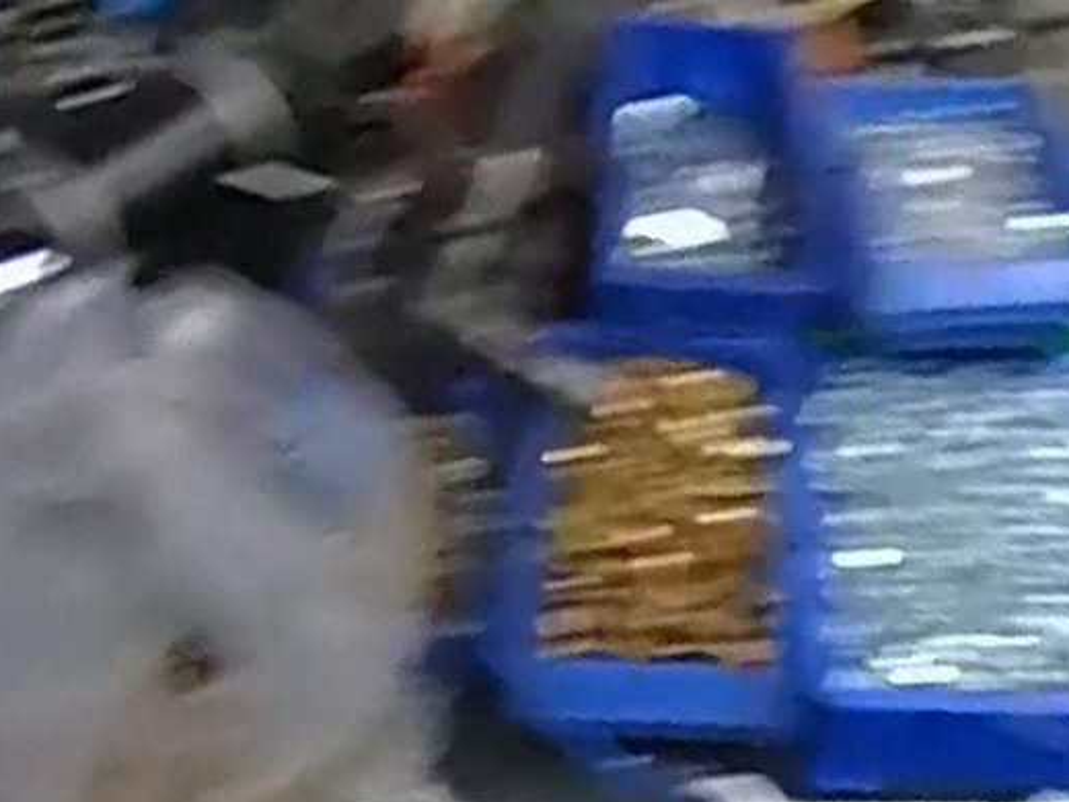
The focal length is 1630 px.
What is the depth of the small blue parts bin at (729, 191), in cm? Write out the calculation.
Edge pixels: (711, 23), (711, 327)
Actual size ~ 13.9 cm
Apparent size = 327 - 23 = 304 px
Distance from the camera = focal length * actual size / apparent size = 1630 * 13.9 / 304 = 74.5 cm
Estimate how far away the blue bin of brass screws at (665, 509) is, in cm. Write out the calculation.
Edge pixels: (648, 328), (648, 739)
Actual size ~ 17.0 cm
Apparent size = 739 - 328 = 411 px
Distance from the camera = focal length * actual size / apparent size = 1630 * 17.0 / 411 = 67.4 cm
